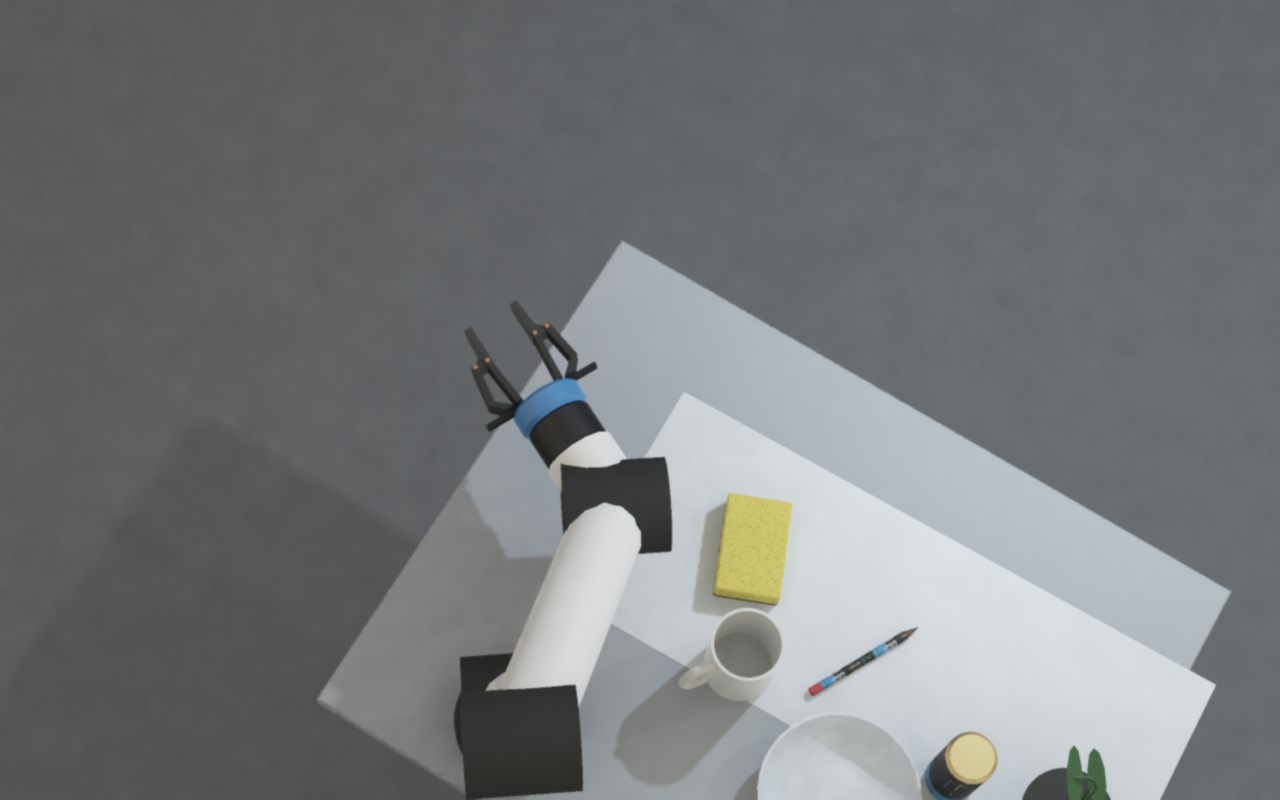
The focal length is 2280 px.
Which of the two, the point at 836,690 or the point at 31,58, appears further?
the point at 31,58

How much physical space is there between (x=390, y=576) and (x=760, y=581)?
841mm

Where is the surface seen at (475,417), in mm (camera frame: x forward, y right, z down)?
(3217, -233, 25)

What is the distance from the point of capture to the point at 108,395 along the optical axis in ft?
10.502

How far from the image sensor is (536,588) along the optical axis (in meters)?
2.460

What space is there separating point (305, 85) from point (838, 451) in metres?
1.225

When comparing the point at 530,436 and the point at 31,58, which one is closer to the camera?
the point at 530,436

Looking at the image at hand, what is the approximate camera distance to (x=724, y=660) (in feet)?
8.004

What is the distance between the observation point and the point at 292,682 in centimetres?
308.2

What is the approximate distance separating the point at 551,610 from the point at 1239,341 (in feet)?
4.935

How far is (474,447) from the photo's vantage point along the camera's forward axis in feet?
10.508

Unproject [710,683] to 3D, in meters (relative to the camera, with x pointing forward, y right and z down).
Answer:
(2.425, 0.075, 0.302)

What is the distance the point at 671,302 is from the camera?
2576 millimetres

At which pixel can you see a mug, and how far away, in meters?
[740, 656], 2.442 meters

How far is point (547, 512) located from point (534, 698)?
42.7 centimetres

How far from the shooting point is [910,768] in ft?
7.797

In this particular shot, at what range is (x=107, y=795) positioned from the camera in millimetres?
3020

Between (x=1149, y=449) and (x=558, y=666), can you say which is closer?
(x=558, y=666)

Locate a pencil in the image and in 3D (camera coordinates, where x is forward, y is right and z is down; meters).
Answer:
(860, 662), at (2.440, 0.236, 0.282)
